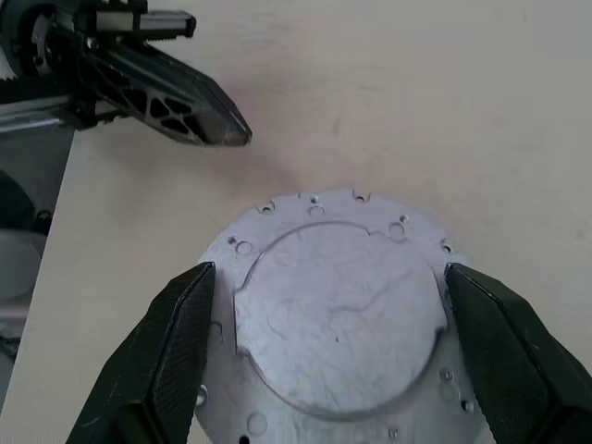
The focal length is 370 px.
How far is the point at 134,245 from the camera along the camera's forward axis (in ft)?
0.526

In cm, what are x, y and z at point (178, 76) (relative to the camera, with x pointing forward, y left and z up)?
(13.3, 4.1, 5.3)

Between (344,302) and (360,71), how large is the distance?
17.1cm

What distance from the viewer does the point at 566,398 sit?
58 mm

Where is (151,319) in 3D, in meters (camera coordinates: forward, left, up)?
(0.074, 0.029, -0.021)

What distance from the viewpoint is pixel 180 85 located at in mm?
132

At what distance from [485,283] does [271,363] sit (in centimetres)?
5.4

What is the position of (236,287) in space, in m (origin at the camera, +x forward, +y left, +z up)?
(0.098, 0.014, -0.018)

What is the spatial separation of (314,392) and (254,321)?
2.2cm

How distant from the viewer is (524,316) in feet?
0.240

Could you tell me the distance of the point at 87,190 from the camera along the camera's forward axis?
184mm

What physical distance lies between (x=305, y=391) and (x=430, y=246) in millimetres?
55

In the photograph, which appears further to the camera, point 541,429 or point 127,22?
point 127,22

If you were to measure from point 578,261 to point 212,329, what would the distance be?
0.136 meters

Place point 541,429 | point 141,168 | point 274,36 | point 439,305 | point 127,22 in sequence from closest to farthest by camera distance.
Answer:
1. point 541,429
2. point 439,305
3. point 127,22
4. point 141,168
5. point 274,36

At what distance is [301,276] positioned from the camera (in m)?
0.097

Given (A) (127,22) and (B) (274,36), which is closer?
(A) (127,22)

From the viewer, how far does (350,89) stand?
210 millimetres

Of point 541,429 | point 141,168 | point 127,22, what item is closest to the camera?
point 541,429

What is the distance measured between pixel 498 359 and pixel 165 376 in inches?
2.59

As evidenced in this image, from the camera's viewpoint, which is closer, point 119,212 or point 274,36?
point 119,212

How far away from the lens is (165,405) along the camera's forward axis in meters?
0.063

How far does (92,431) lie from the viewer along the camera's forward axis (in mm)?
55
